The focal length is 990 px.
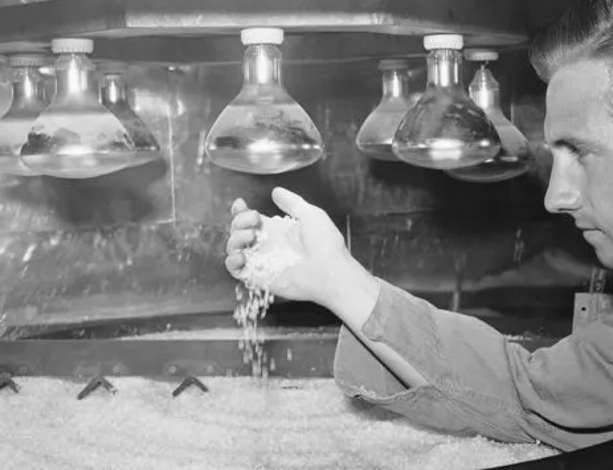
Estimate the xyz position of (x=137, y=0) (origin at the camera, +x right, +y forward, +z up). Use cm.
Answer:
(-24, 144, 34)

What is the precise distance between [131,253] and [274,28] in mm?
1759

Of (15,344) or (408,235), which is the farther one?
(408,235)

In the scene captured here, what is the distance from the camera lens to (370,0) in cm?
147

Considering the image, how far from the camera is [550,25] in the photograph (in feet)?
4.58

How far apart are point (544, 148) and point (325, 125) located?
94cm

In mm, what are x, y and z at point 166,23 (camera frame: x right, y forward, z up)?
(-201, 1427, 304)

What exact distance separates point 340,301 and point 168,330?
4.57ft

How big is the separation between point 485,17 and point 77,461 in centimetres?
104

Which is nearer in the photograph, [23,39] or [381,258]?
[23,39]

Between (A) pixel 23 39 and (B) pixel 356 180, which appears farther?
(B) pixel 356 180

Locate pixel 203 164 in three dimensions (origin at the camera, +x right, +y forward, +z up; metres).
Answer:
(-0.33, 3.15, 0.22)

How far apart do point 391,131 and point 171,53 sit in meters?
0.45

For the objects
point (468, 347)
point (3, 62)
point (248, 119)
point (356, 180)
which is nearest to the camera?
point (248, 119)

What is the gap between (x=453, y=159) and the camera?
160cm

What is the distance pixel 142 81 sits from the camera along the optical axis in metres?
3.02

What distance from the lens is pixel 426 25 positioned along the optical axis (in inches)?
59.6

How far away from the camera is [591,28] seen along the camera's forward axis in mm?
1326

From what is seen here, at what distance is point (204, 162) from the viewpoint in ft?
10.3

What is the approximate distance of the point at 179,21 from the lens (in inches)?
56.1

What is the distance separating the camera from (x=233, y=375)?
92.3 inches

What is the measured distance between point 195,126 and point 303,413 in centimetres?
130

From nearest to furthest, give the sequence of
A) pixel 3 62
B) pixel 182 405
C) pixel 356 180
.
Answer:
pixel 182 405, pixel 3 62, pixel 356 180
